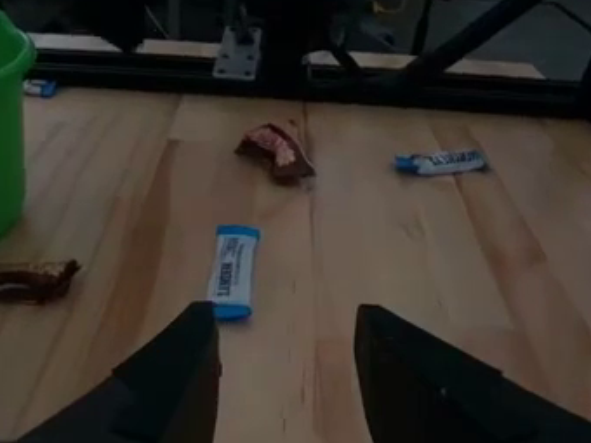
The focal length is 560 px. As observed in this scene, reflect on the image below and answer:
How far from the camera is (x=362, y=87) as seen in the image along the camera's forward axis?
2.194 ft

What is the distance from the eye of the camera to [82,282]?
38.1cm

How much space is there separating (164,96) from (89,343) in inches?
15.03

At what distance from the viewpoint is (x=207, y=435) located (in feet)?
0.291

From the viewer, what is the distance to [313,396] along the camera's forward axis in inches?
12.74

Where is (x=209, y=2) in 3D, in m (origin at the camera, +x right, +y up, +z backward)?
(-0.463, 1.165, -2.988)

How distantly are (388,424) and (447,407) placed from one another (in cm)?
2.1

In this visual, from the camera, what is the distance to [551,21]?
4.118m

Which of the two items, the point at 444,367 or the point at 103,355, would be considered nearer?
the point at 444,367

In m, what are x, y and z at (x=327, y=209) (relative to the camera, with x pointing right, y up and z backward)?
(0.026, 0.010, -0.485)

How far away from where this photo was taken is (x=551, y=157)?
0.602 m

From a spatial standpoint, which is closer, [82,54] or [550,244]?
[550,244]

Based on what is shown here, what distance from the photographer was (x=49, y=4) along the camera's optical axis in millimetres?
3554

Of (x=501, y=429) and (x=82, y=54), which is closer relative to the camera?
(x=501, y=429)

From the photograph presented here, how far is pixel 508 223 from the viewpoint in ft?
1.617

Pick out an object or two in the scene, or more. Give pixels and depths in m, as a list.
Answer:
- table (282, 372): 0.335 m

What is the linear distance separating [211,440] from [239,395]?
0.237 metres

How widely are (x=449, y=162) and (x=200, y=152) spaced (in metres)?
0.240
